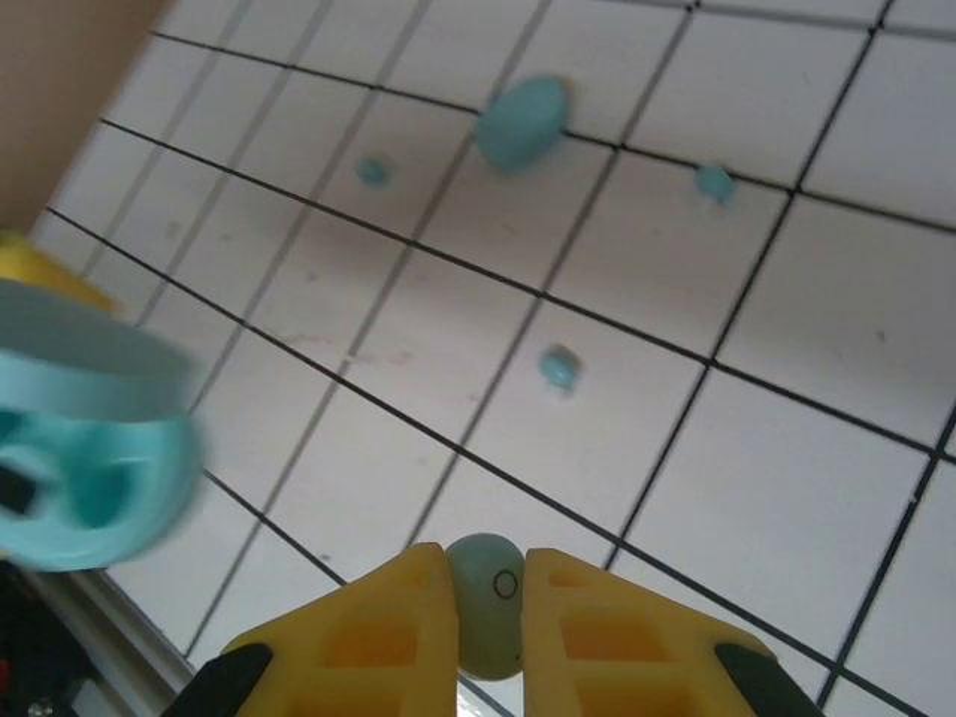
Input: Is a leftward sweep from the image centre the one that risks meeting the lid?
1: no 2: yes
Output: 2
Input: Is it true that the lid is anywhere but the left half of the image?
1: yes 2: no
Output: 2
